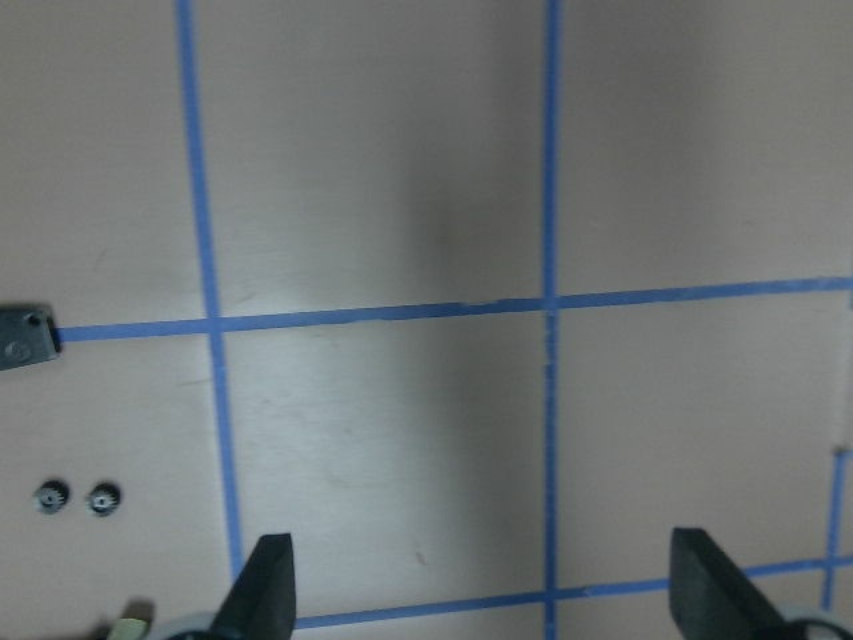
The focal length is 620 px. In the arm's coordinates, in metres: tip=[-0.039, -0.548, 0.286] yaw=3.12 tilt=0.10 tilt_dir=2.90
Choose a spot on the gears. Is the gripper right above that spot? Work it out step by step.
Gears: at (51, 498)
Where the gripper would land: (409, 348)
Error right in the picture ~ -0.257 m
Error up in the picture ~ -0.098 m
Picture right, in the arm's axes = (cos(yaw), sin(yaw)) = (cos(3.12), sin(3.12)) = (-1.000, 0.022)
Picture up, in the arm's axes = (-sin(yaw), cos(yaw)) = (-0.022, -1.000)
Move = error right * picture right + error up * picture up = -0.257 * (-1.000, 0.022) + (-0.098) * (-0.022, -1.000) = (0.259, 0.092) m
New position = tip + move = (-0.039, -0.548) + (0.259, 0.092) = (0.220, -0.456) m
Length of the move = sqrt(0.259**2 + 0.092**2) = 0.275 m
Lined up (within 0.02 m)? 0.275 >= 0.02, so no
